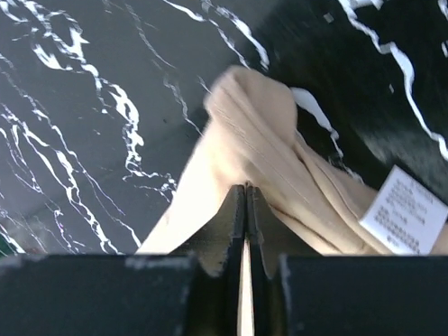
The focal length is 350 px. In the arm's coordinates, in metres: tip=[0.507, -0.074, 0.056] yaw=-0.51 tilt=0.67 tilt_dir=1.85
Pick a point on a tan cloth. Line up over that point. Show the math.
Tan cloth: pixel (251, 143)
Where the gripper would land: (259, 182)
Error right in the image ≈ -0.002 m
Error up in the image ≈ 0.020 m
Image right, in the arm's axes = (cos(yaw), sin(yaw)) = (cos(-0.51), sin(-0.51)) = (0.873, -0.488)
Image up, in the arm's axes = (-sin(yaw), cos(yaw)) = (0.488, 0.873)
Move = error right × image right + error up × image up = -0.002 × (0.873, -0.488) + 0.020 × (0.488, 0.873) = (0.008, 0.018) m
New position = tip + move = (0.507, -0.074) + (0.008, 0.018) = (0.515, -0.056) m
Length of the move = √(0.008² + 0.018²) = 0.01970 m
Lined up before moving (within 0.02 m)? 0.01970 < 0.02, so yes
